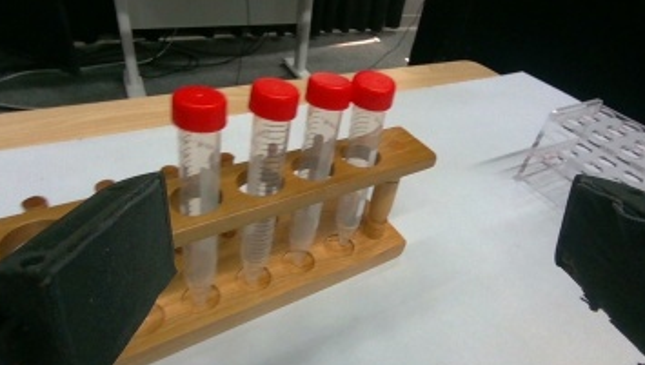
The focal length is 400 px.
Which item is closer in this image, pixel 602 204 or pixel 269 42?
pixel 602 204

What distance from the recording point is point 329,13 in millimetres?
2298

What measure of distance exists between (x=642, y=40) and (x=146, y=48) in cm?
190.2

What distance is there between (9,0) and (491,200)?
169.5 cm

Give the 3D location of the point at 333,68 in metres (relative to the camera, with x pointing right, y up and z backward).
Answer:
(0.058, 0.596, -2.041)

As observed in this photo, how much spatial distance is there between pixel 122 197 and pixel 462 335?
0.22 m

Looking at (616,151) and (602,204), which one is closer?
(602,204)

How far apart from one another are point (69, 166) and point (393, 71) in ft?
1.45

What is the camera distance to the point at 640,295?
0.215 ft

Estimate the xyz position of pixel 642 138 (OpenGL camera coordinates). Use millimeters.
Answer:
(263, 36, -318)

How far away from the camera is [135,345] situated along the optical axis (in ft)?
0.64

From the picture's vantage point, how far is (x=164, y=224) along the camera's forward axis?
83mm

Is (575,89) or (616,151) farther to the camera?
(575,89)

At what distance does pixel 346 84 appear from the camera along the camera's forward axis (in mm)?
177

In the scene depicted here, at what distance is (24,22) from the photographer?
1.36 m

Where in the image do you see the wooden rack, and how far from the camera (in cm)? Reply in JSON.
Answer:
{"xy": [306, 200], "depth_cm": 19.0}

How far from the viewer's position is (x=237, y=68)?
1885 mm

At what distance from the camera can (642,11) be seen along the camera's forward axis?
85.1cm
